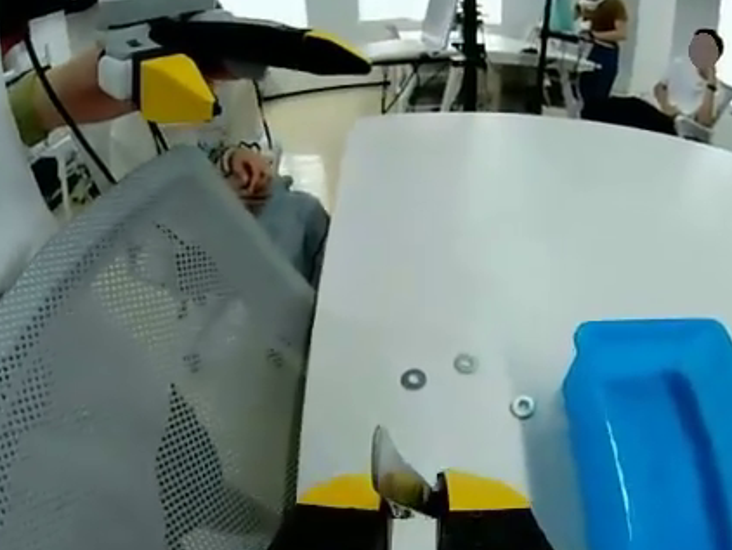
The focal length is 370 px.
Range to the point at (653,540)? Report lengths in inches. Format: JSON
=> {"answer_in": 4}
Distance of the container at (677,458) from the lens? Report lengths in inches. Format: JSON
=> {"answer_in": 6}
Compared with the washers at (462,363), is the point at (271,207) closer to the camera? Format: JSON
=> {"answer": false}
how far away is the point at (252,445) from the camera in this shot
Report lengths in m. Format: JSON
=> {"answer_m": 0.20}
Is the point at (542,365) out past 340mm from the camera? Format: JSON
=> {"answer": false}
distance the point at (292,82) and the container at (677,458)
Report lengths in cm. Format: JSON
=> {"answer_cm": 469}
